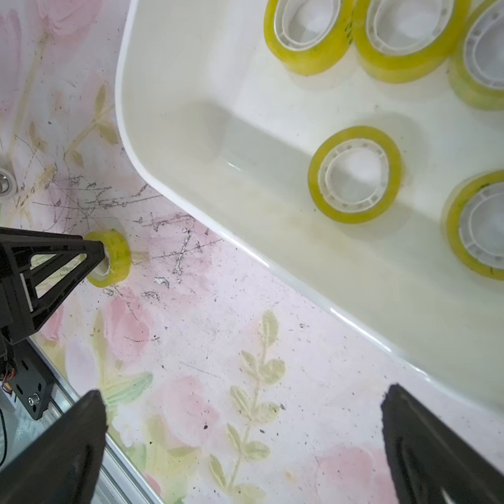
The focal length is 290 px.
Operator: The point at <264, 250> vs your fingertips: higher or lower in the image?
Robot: higher
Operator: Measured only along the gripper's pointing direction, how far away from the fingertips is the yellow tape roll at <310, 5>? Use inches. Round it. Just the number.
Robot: 6
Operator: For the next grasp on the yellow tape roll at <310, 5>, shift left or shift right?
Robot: right
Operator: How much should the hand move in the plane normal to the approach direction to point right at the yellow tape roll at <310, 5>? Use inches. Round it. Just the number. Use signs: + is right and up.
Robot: (2, 5)
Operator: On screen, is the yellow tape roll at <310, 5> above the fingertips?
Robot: yes
